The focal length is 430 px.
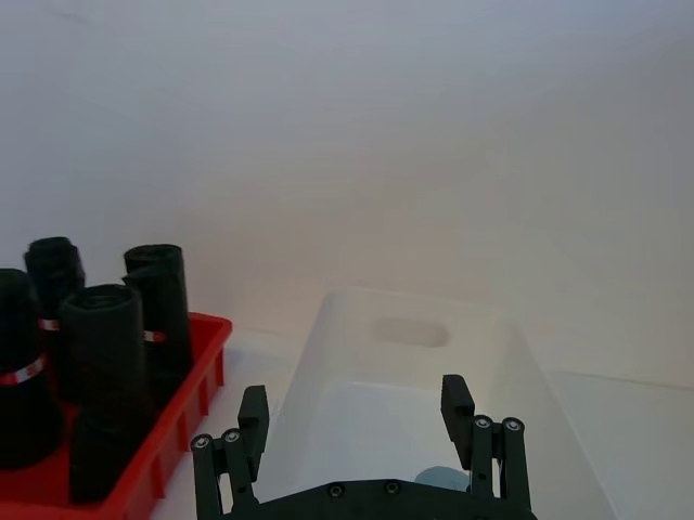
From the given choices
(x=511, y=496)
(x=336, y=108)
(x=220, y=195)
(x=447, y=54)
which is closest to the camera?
(x=511, y=496)

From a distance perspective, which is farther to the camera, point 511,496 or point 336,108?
point 336,108

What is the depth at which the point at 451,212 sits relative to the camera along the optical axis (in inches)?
18.59

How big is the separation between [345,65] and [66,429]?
42.6cm

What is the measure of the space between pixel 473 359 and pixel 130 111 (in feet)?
1.51

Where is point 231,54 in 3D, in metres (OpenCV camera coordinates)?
(-0.118, -0.214, 0.440)

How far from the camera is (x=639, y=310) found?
1.594ft

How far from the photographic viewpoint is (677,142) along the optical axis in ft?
1.37

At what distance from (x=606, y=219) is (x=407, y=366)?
10.47 inches

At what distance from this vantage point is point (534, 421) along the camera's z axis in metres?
0.33

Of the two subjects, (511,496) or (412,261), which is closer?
(511,496)

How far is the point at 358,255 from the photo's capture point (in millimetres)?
504

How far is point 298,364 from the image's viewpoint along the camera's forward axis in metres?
0.32

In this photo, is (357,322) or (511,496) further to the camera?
(357,322)

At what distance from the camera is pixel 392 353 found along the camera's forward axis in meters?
0.46

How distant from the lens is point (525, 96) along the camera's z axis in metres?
0.42

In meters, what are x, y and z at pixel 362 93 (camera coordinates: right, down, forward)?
(0.018, -0.172, 0.439)

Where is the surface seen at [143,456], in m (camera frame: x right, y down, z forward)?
(-0.134, 0.130, 0.281)

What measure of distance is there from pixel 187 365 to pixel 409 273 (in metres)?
0.26

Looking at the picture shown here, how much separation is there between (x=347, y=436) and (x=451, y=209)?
260 mm

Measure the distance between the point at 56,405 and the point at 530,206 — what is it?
1.594 ft

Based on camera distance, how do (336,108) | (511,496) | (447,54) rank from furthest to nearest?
(336,108), (447,54), (511,496)

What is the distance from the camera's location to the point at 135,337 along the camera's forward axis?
0.972 feet
